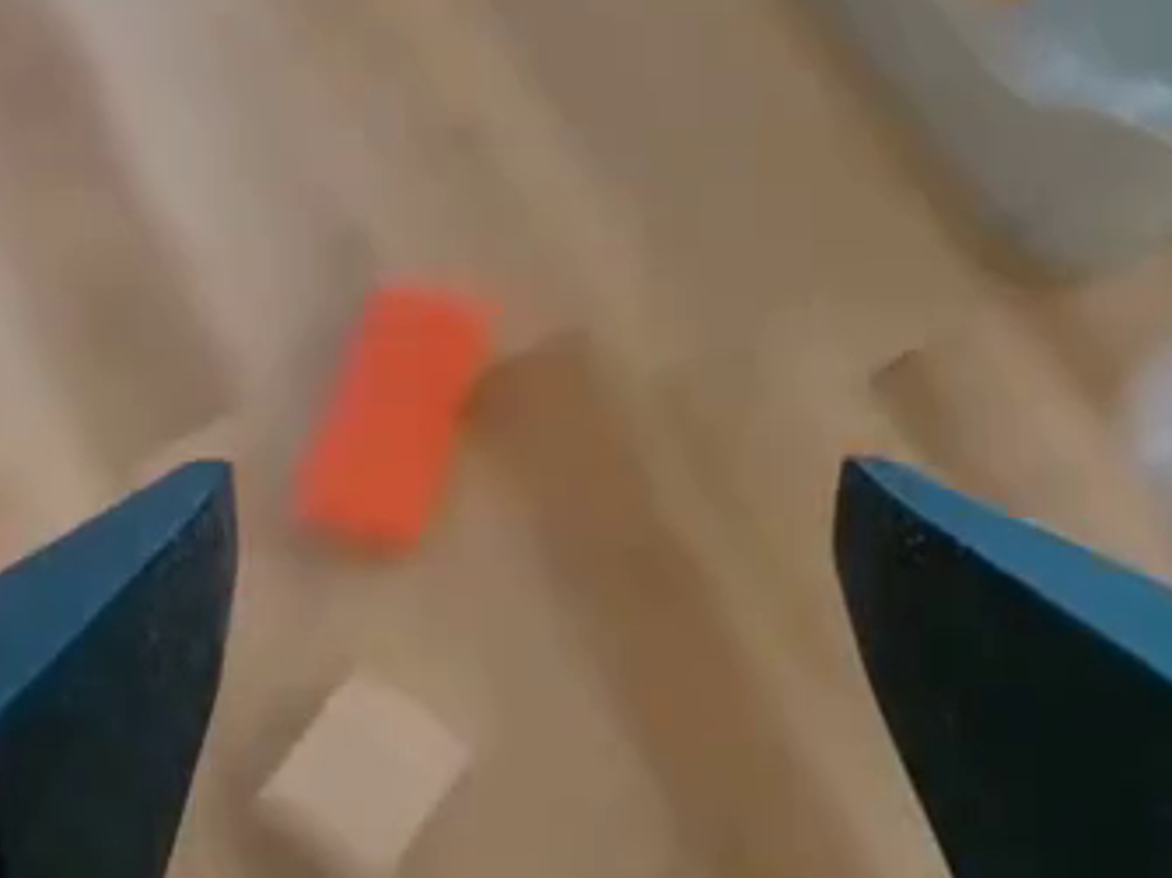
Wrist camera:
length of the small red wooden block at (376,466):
2.4 inches.
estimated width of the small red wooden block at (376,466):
1.2 inches.
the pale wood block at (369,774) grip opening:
1.3 inches.
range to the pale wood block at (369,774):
9.9 inches.
